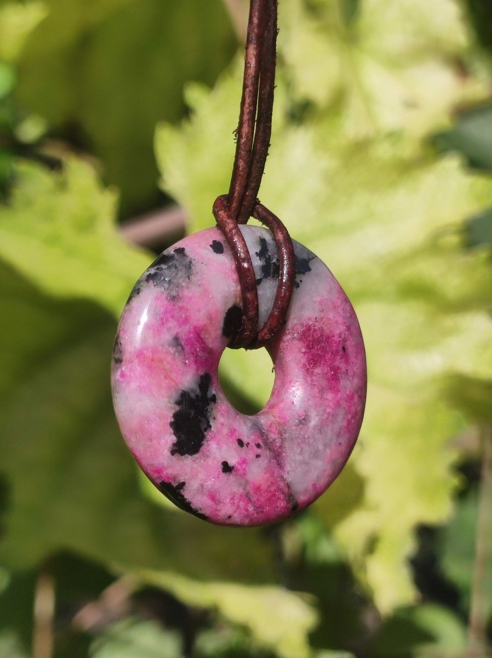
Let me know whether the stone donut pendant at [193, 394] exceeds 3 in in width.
no
